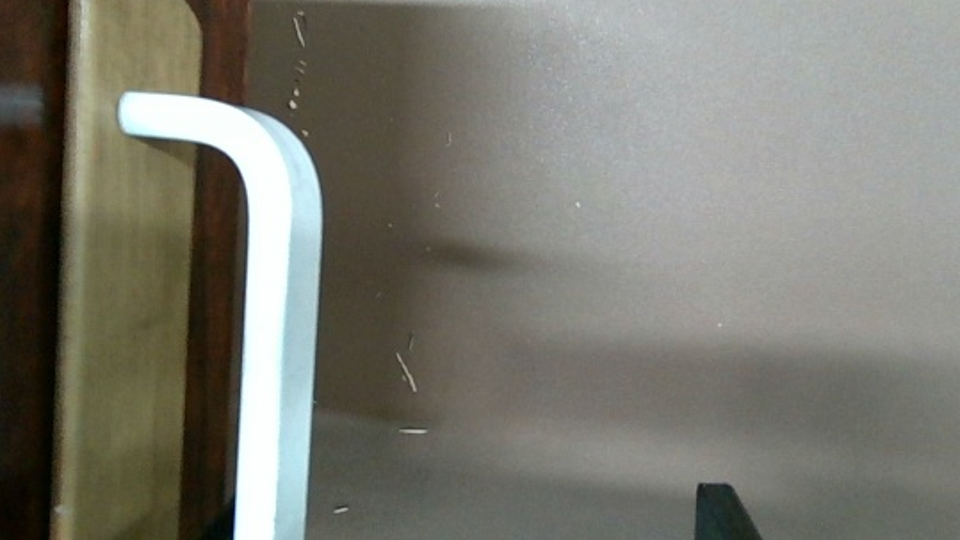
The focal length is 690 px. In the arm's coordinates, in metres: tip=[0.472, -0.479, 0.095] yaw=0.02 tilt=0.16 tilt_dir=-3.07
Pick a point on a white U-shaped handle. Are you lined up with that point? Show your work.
White U-shaped handle: at (276, 168)
Where the gripper would land: (553, 373)
Offset right in the image: about -0.022 m
Offset up in the image: about 0.078 m
Image right, in the arm's axes = (cos(yaw), sin(yaw)) = (cos(0.02), sin(0.02)) = (1.000, 0.020)
Image up, in the arm's axes = (-sin(yaw), cos(yaw)) = (-0.020, 1.000)
Move = offset right * image right + offset up * image up = -0.022 * (1.000, 0.020) + 0.078 * (-0.020, 1.000) = (-0.024, 0.078) m
New position = tip + move = (0.472, -0.479) + (-0.024, 0.078) = (0.448, -0.401) m
Length of the move = sqrt((-0.024)^2 + 0.078^2) = 0.082 m
Lined up (within 0.02 m)? 0.082 >= 0.02, so no
